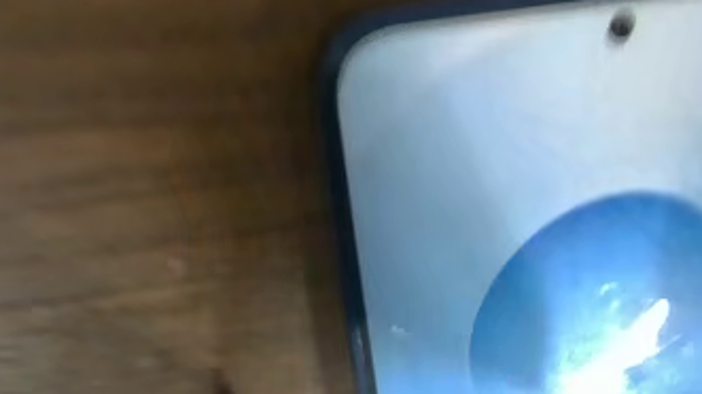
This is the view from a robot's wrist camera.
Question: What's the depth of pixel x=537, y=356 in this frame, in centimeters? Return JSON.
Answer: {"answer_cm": 9.8}

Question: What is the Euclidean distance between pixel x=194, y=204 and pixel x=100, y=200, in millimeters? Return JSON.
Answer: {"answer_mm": 11}

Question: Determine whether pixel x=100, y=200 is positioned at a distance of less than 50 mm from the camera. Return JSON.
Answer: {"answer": false}

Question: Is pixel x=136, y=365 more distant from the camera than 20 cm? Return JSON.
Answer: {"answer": false}

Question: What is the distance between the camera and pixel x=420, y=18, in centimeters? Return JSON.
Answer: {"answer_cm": 7.8}

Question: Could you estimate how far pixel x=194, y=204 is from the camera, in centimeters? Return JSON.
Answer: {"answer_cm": 9.1}

